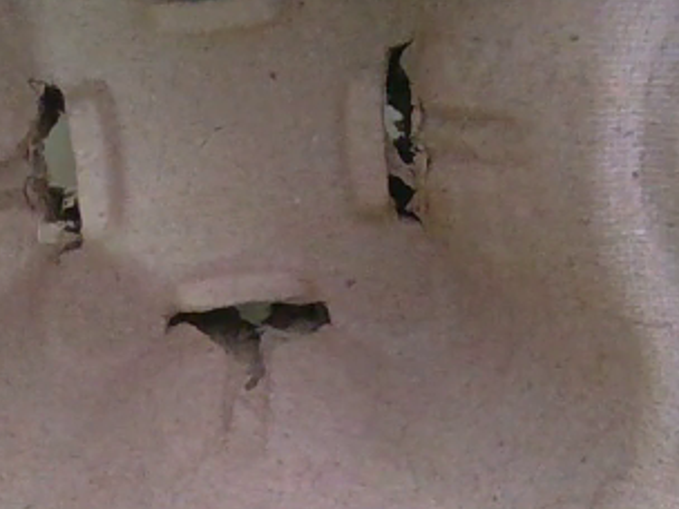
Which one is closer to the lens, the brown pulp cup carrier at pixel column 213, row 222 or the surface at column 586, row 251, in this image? surface at column 586, row 251
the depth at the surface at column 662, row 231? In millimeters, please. 82
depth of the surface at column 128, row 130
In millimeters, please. 112
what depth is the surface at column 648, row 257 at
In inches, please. 3.3
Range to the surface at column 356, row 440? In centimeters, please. 10.2
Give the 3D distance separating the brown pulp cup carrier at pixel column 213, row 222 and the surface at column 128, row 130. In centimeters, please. 1.6
